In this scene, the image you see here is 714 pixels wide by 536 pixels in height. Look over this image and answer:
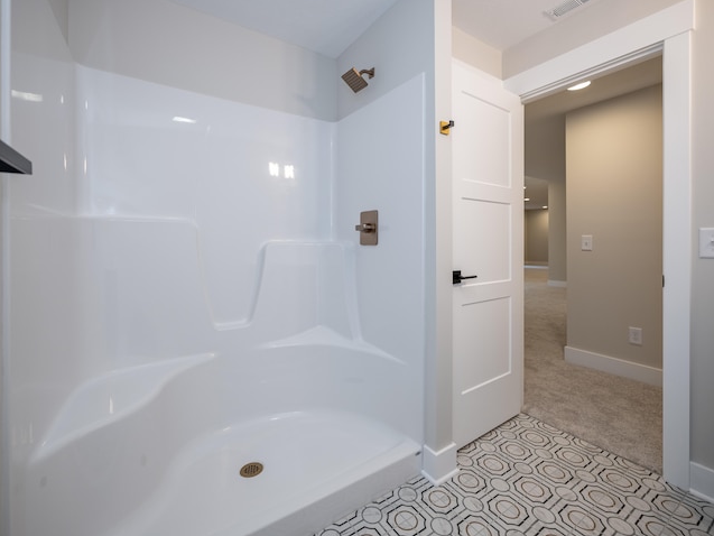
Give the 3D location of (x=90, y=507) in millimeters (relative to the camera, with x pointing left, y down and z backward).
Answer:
(831, 744, -1015)

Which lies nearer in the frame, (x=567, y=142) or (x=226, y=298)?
(x=226, y=298)

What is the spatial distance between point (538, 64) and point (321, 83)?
1327 millimetres

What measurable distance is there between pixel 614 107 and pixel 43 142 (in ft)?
12.5

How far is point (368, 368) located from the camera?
1.84 m

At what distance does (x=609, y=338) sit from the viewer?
2.87m

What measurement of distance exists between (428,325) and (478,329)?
0.43 meters

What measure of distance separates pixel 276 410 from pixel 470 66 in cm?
230

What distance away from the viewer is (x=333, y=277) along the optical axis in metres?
2.12

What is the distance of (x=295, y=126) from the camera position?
2057mm

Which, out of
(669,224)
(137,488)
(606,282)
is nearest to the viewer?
(137,488)

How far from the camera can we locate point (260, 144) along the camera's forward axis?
6.40 feet

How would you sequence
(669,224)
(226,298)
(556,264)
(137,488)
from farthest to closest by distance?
(556,264) → (226,298) → (669,224) → (137,488)

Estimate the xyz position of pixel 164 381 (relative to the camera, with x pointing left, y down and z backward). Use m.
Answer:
(0.87, 0.51, -1.47)

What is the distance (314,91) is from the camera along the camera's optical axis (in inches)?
83.6

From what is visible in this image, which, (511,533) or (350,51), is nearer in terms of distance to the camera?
(511,533)

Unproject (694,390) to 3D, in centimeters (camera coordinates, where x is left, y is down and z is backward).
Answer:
(-143, 52, -138)

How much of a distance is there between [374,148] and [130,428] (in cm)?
168

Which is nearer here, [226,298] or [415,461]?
[415,461]

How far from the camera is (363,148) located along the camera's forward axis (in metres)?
1.91

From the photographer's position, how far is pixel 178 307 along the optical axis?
66.2 inches

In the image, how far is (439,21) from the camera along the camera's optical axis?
4.82 feet

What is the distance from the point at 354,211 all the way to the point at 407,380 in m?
1.02
